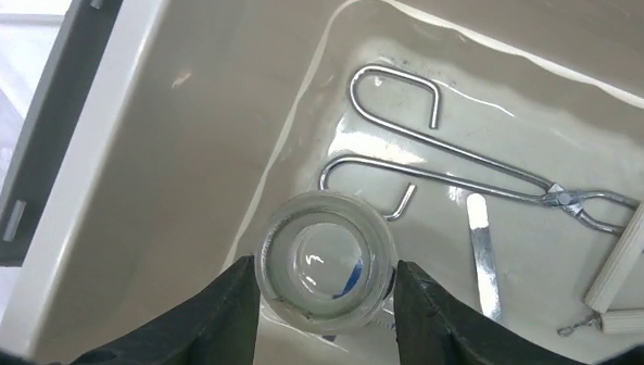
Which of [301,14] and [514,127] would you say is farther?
[514,127]

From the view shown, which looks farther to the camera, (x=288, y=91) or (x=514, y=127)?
(x=514, y=127)

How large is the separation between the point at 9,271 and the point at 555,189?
31.8 centimetres

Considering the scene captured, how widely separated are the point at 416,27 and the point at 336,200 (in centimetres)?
11.1

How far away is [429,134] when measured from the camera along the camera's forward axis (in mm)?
241

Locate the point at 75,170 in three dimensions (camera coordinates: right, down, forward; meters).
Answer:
(-0.060, -0.003, 0.117)

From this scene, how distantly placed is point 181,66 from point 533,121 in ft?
0.569

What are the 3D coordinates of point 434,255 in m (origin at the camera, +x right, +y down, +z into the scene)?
(0.059, 0.038, 0.241)

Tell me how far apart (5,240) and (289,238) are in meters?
0.082

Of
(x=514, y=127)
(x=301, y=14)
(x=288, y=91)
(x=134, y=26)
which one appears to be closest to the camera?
(x=134, y=26)

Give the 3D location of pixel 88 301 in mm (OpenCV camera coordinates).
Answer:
(-66, 34, 133)

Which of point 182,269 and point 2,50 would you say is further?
point 2,50

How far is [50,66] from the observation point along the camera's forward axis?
5.27 inches

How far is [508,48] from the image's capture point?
0.222 meters

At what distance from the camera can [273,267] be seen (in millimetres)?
140

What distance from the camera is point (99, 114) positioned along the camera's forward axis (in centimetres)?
11.6

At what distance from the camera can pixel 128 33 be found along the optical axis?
115 mm

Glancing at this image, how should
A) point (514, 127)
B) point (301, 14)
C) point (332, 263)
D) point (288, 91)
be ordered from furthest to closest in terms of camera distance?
point (514, 127) → point (288, 91) → point (301, 14) → point (332, 263)

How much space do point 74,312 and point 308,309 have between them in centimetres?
6.5

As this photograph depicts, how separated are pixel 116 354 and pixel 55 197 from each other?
0.200 feet

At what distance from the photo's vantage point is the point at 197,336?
0.083 m

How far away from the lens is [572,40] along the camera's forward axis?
0.222 meters

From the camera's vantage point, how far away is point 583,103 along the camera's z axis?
0.219m
